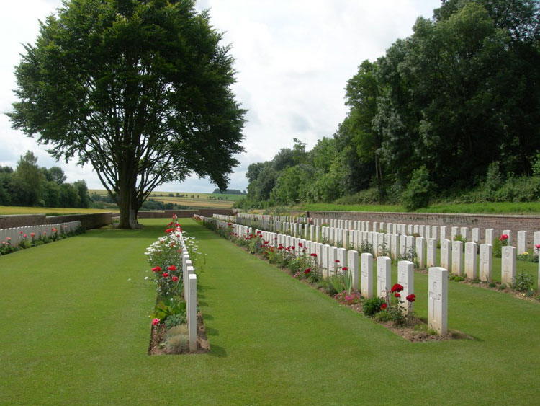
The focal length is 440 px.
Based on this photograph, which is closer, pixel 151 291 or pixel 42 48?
pixel 151 291

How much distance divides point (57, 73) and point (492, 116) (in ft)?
79.6

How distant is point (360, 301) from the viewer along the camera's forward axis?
717cm

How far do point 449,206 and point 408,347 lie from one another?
1946cm

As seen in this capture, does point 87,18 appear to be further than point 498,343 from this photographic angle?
Yes

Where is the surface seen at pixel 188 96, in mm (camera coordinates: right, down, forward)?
(-4856, -6289, 26328)

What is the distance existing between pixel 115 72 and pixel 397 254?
66.6 feet

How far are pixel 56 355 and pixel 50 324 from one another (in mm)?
1332

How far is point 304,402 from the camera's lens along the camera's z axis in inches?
150

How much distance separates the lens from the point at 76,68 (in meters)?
25.2

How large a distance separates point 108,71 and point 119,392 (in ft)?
79.3

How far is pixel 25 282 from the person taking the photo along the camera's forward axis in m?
9.26

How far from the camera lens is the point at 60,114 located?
25062 mm

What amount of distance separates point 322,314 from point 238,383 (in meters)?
2.66

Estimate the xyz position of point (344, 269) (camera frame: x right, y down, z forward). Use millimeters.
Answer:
(1248, 1110, 7422)

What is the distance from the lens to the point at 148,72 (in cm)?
2603

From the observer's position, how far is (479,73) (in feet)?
83.5

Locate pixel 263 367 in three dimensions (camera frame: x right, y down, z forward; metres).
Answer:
(-0.06, 1.70, 4.59)

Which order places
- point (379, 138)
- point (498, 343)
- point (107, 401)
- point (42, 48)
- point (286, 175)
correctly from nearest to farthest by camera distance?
point (107, 401) → point (498, 343) → point (42, 48) → point (379, 138) → point (286, 175)

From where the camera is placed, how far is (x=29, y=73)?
25594 millimetres

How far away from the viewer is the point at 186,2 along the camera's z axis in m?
27.8

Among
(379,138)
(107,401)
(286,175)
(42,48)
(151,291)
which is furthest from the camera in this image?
(286,175)
